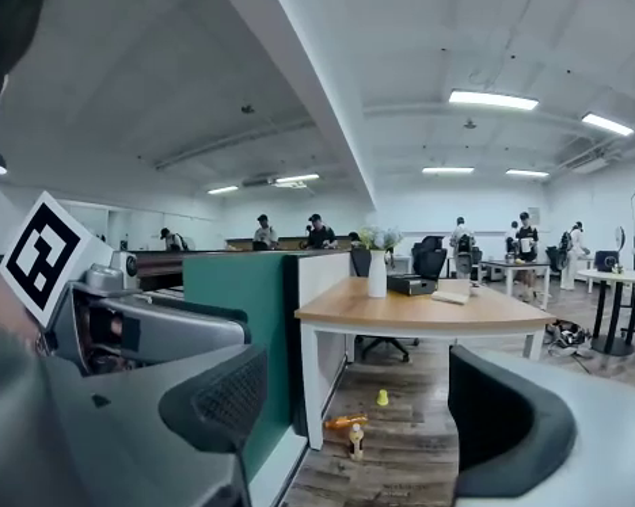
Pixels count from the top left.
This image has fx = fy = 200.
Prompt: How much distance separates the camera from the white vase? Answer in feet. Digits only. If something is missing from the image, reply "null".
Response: 3.2

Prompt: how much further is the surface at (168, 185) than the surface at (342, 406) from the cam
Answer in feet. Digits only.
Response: 14.0

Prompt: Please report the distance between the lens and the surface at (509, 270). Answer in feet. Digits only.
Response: 7.3

